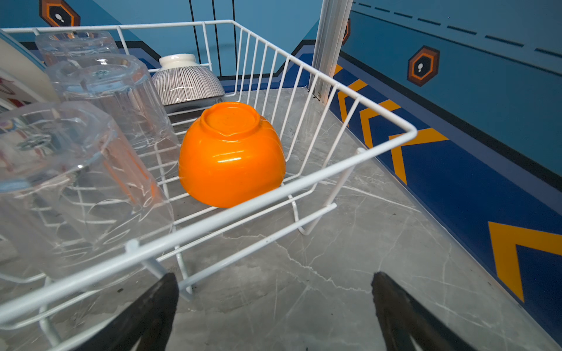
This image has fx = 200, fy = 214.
(1) Should the end effector go left or right so it's aligned with the ribbed bowl at x=186, y=83?
Solution: For the ribbed bowl at x=186, y=83, it's left.
(2) Would a move to the left bring the gripper in line with the inverted tumbler? Return a boolean.
Solution: true
(3) Where does the orange bowl at x=231, y=158 sit relative to the end effector, in its frame, along all three axes?
Solution: Roughly 3.5 cm to the left, 1.8 cm up and 9.7 cm forward.
(4) Say the depth of the inverted tumbler.
Solution: It's roughly 9.9 cm from the lens.
